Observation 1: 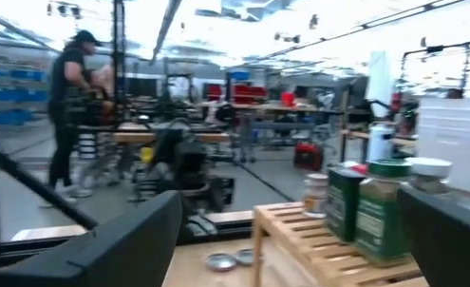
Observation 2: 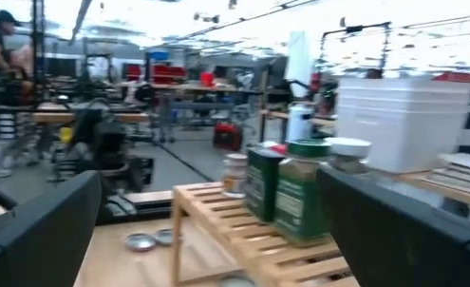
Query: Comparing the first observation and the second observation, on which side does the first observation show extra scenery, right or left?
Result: left
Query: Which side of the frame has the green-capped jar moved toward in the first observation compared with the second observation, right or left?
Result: right
